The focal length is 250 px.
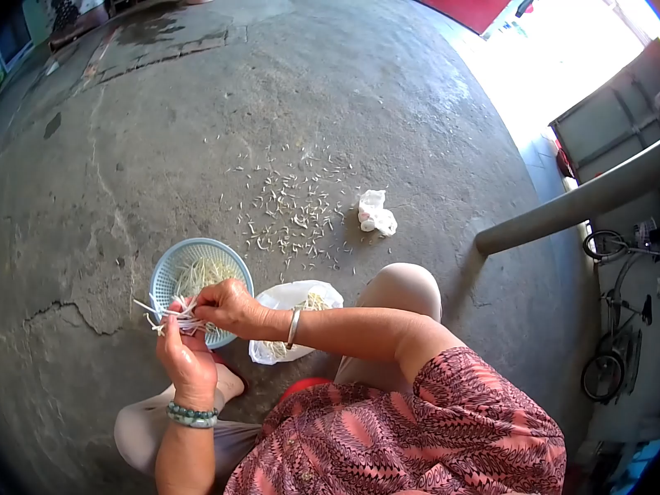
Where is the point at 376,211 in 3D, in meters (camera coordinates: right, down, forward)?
(0.157, -0.120, 0.845)

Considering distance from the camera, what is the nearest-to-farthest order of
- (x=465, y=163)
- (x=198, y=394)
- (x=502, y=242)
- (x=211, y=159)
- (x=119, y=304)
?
(x=198, y=394)
(x=119, y=304)
(x=211, y=159)
(x=502, y=242)
(x=465, y=163)

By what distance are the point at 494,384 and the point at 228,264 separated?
682mm

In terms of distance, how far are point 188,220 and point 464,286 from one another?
3.504 feet

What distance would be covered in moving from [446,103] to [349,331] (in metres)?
1.549

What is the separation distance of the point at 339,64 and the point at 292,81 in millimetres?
332

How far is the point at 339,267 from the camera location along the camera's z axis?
80.9 cm

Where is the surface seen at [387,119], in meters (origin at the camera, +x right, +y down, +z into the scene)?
(0.274, -0.602, 1.065)

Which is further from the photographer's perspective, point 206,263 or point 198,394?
point 206,263

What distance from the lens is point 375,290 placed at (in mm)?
416

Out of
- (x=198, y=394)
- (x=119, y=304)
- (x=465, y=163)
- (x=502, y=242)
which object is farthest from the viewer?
(x=465, y=163)

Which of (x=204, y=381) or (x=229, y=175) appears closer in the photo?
(x=204, y=381)

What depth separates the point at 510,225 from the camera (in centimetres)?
82.3

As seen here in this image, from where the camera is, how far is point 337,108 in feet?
3.290

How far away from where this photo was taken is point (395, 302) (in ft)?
1.277

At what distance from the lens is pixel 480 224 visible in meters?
1.062

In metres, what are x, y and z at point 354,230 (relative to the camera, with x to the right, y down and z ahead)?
(0.083, -0.058, 0.855)

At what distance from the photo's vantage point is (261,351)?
0.546 m

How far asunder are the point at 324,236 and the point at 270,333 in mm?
534

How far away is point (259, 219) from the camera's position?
2.560 ft

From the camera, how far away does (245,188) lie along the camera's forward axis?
0.798m

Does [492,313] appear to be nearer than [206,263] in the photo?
No

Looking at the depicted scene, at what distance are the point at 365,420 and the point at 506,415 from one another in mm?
151
